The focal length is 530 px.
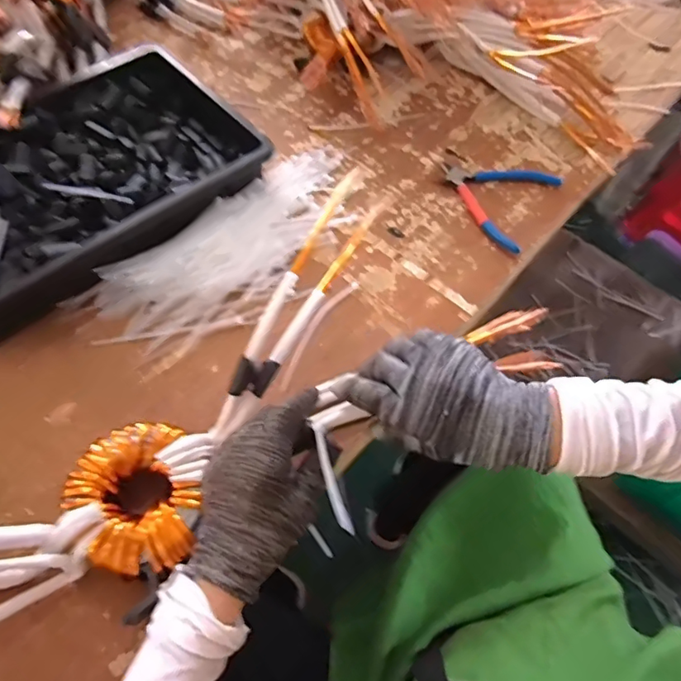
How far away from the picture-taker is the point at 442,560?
0.611 m

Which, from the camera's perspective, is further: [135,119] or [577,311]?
[577,311]

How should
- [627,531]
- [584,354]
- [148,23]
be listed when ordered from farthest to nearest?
1. [584,354]
2. [627,531]
3. [148,23]

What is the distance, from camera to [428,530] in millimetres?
653

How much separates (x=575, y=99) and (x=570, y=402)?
0.504 meters

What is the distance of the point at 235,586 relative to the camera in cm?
33.6

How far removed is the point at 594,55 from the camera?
806 mm

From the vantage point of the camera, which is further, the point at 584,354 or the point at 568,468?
the point at 584,354

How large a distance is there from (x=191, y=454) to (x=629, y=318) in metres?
1.175

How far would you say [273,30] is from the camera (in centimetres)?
77.7

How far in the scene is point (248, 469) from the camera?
355mm

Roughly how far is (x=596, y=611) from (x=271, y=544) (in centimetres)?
40.7

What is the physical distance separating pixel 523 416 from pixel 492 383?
3.0cm

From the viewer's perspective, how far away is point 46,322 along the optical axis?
519 millimetres

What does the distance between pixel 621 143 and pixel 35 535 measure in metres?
0.764

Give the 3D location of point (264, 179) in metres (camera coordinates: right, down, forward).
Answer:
(-0.088, -0.184, 0.602)

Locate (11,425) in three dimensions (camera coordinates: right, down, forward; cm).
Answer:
(-29.7, 7.7, 47.6)

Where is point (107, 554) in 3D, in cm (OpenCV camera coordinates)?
(-16.9, 15.5, 38.0)

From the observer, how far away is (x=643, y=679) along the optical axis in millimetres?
499

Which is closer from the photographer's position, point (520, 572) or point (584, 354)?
point (520, 572)

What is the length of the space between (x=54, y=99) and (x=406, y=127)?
0.427 meters

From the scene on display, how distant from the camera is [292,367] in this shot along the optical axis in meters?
0.519

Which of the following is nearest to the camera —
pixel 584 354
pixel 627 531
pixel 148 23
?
pixel 148 23
